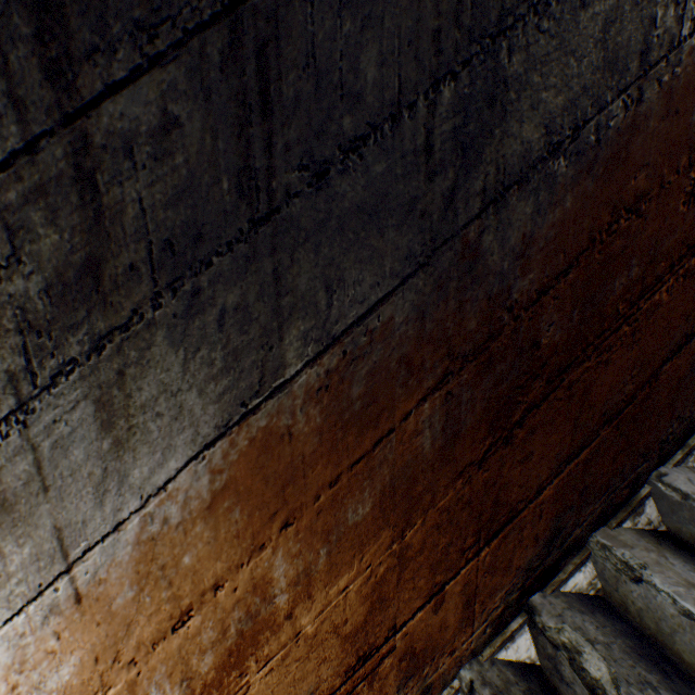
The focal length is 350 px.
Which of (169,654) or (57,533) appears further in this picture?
(169,654)

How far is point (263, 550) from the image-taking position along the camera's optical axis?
2.65 feet

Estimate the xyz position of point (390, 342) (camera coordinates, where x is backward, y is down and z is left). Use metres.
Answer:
(-0.79, -0.01, -0.10)

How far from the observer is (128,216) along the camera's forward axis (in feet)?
1.91

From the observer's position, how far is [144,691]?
0.79 m

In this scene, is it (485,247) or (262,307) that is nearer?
(262,307)

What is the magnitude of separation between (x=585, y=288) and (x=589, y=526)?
0.82 m

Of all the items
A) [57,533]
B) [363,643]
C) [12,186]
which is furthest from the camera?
[363,643]

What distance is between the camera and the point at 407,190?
725 millimetres

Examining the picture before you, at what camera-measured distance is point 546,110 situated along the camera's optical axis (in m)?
0.78

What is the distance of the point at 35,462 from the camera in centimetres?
62

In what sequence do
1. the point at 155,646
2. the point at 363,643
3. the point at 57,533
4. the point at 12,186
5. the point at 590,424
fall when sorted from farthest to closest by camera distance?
the point at 590,424, the point at 363,643, the point at 155,646, the point at 57,533, the point at 12,186

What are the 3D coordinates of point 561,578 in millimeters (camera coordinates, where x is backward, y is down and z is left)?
(-1167, 775, -720)

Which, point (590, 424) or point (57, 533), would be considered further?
point (590, 424)

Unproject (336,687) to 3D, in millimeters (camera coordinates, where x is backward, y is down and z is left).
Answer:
(-979, 959, 32)

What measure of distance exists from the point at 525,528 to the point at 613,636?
1.23 ft

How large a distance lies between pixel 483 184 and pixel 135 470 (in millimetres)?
946

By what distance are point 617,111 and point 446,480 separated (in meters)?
1.01

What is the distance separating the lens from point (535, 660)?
112cm

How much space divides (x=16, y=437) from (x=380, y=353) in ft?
2.27

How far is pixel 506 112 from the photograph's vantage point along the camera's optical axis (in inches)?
29.7

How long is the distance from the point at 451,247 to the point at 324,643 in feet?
3.51

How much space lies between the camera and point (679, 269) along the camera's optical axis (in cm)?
104
